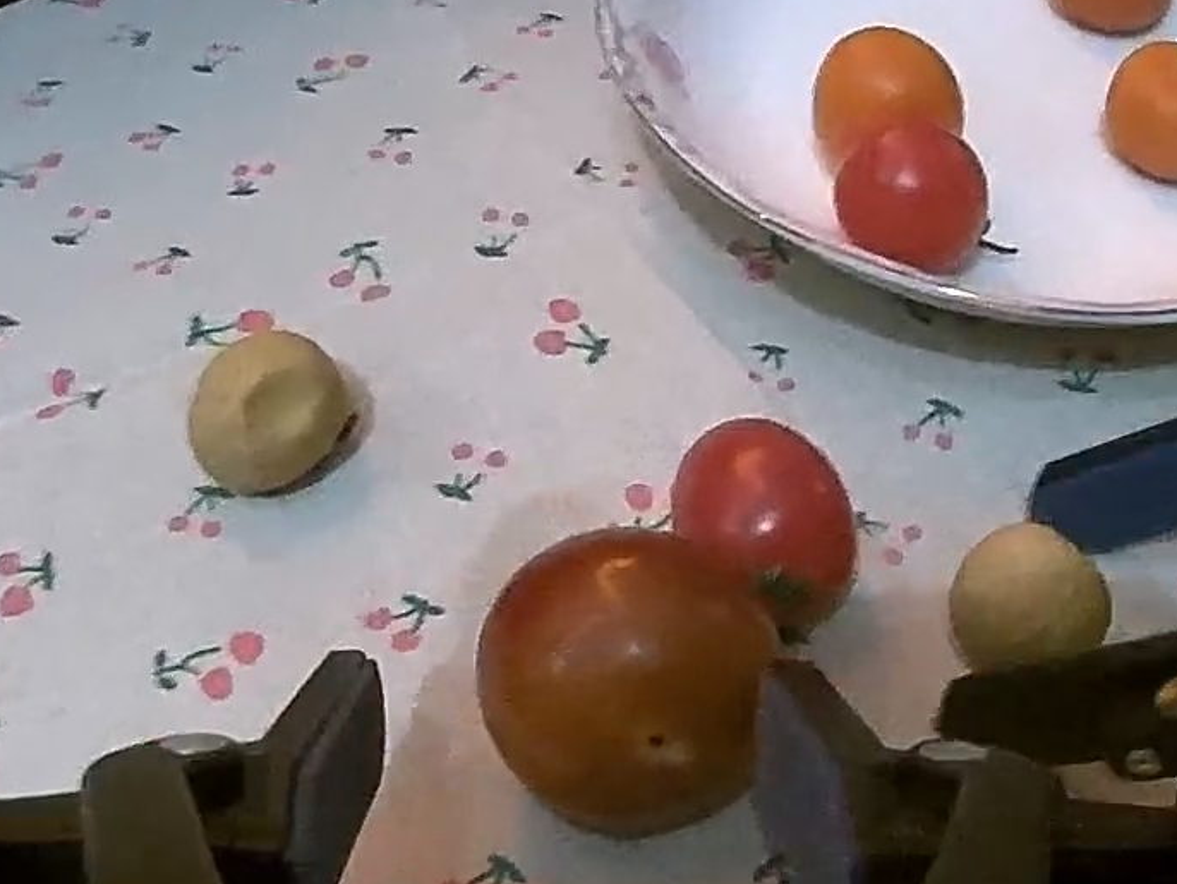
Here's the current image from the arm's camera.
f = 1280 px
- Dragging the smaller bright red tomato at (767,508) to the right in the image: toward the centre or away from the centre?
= away from the centre
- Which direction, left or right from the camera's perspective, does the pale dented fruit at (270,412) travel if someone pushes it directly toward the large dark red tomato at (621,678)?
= right
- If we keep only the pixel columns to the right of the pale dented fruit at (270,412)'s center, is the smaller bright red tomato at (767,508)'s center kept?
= yes
